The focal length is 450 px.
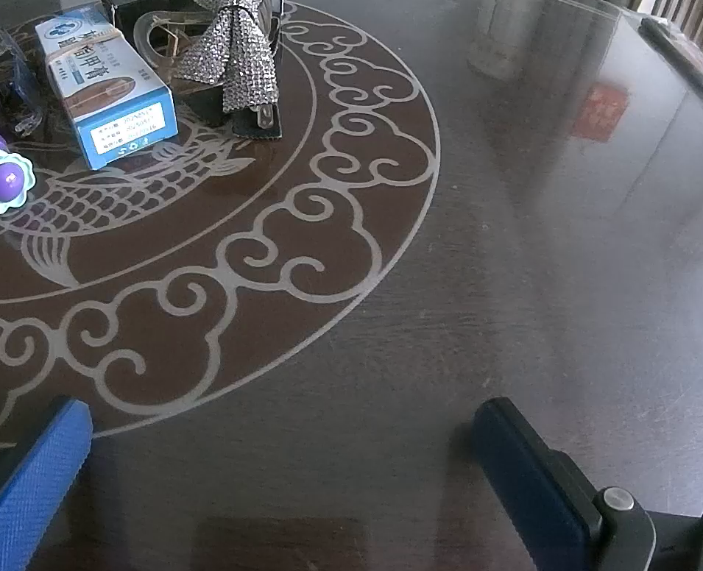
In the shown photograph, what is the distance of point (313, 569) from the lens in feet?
0.316

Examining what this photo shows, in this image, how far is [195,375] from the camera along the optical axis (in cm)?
12.1

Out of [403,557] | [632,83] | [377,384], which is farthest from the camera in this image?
[632,83]

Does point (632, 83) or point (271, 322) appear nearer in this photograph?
point (271, 322)

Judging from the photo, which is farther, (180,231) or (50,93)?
(50,93)

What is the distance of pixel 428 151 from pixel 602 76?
0.205 meters

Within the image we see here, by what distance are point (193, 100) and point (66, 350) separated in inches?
5.14

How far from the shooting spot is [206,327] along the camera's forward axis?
0.129m

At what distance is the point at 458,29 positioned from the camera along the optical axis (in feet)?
0.902

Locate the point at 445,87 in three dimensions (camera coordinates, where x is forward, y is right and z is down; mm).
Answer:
(222, 53, -104)

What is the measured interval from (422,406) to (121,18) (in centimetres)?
22.7

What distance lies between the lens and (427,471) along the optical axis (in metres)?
0.114

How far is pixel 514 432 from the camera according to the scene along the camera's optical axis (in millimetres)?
97

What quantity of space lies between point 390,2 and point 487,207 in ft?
0.708

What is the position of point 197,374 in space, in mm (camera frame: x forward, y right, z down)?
(121, -43, 26)

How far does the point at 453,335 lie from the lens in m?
0.139

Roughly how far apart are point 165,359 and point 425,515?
85 mm

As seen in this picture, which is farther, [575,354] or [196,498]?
[575,354]

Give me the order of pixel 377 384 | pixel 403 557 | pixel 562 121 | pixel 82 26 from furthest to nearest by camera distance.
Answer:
pixel 562 121 > pixel 82 26 > pixel 377 384 > pixel 403 557

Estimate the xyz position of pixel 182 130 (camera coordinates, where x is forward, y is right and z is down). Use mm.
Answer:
(178, -72, -68)

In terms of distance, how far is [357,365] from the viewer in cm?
13.0

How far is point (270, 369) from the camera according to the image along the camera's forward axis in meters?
0.125

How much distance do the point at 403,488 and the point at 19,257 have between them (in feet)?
0.490
